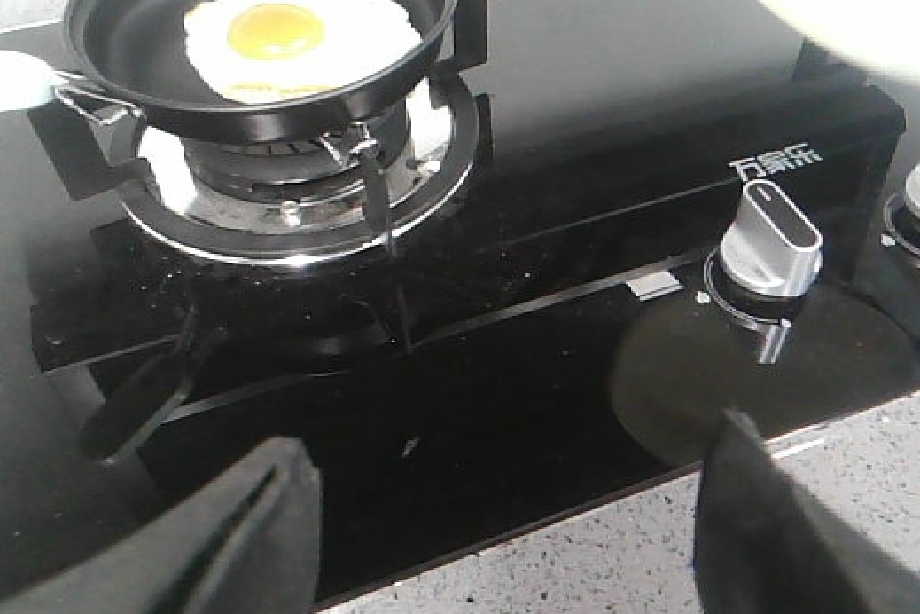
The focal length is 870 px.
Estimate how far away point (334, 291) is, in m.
0.375
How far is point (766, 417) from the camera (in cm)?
33.3
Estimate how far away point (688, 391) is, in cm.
34.0
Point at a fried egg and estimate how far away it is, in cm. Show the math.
Pixel: (304, 36)
Opposite edges: (187, 58), (408, 14)
Apparent span = √((408 - 187)² + (58 - 14)²) = 225 px
Physical span ≈ 9.7 cm
Distance = focal length × physical span / apparent span = 870 × 9.7 / 225 = 37.5 cm
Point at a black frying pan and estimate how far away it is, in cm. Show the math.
Pixel: (126, 11)
Opposite edges: (66, 32), (444, 32)
Apparent span = 444 - 66 = 378 px
Physical span ≈ 15.6 cm
Distance = focal length × physical span / apparent span = 870 × 15.6 / 378 = 35.9 cm
